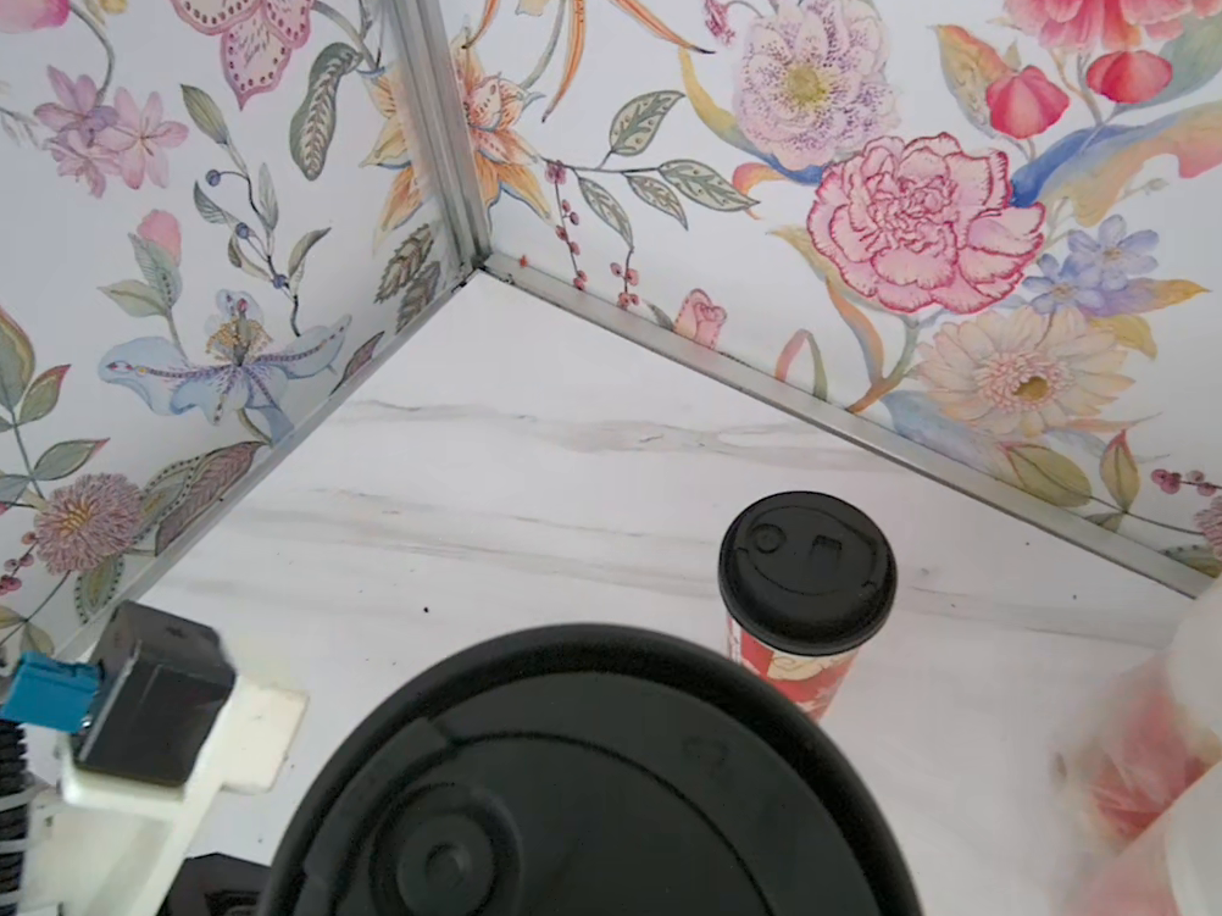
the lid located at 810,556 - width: 85 millimeters
